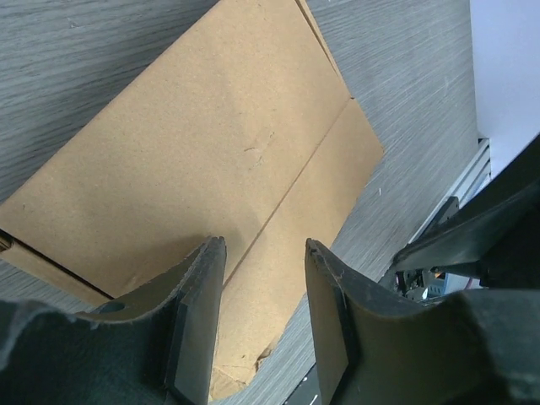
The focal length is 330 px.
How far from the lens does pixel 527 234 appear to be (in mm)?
201

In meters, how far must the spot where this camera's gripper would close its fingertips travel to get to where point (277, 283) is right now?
0.039

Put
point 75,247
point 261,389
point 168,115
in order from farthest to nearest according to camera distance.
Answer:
1. point 261,389
2. point 168,115
3. point 75,247

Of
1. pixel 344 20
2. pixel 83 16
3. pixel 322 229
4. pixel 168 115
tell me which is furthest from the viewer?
pixel 344 20

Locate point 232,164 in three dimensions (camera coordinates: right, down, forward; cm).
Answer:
(-1.8, -1.9, 15.6)

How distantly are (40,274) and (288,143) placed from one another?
0.407 feet

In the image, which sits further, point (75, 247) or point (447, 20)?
point (447, 20)

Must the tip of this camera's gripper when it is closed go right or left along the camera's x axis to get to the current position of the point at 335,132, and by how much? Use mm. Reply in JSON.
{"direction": "right", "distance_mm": 43}

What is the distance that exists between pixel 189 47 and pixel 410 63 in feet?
1.108

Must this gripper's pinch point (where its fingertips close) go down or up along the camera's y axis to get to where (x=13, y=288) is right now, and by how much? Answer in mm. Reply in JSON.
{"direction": "down", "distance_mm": 19}

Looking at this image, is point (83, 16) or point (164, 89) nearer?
point (164, 89)

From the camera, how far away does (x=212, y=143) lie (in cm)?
14.8

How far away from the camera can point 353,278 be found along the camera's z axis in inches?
3.67

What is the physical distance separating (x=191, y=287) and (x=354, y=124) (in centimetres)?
16.5

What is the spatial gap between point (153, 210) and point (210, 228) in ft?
0.091

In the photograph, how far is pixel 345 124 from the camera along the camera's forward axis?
0.209m

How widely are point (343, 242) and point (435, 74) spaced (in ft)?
0.947

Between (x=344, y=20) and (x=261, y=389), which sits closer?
(x=261, y=389)

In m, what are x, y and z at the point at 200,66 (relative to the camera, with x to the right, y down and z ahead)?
(-0.030, -0.059, 0.142)

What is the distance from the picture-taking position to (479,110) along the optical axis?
1.979 feet

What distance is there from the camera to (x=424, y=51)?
0.415 meters

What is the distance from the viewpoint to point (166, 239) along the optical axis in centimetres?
13.6

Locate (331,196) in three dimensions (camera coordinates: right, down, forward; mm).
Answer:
(37, -5, 204)

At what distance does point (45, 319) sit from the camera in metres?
0.036

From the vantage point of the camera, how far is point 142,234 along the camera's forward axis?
12.9 cm

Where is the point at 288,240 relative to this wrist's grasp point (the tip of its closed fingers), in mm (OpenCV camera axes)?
(13, 1, 33)

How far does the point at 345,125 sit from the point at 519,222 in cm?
12.5
